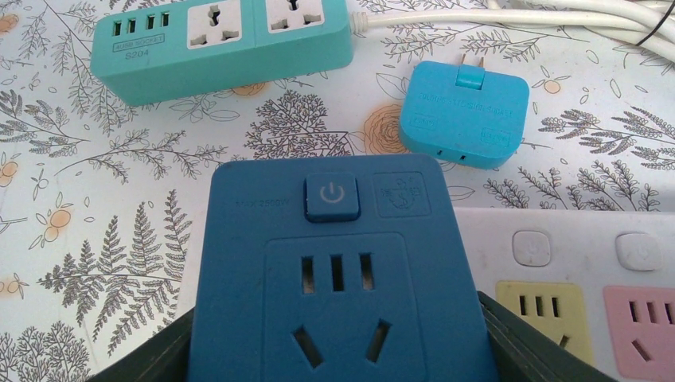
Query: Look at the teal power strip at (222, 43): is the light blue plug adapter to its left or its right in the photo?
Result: Right.
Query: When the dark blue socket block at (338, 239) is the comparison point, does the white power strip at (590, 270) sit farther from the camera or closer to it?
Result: Farther.
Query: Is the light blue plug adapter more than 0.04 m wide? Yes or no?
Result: Yes.
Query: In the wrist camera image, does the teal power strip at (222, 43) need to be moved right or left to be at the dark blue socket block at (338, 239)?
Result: Right.
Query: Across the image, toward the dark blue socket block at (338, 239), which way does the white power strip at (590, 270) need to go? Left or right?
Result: Left.
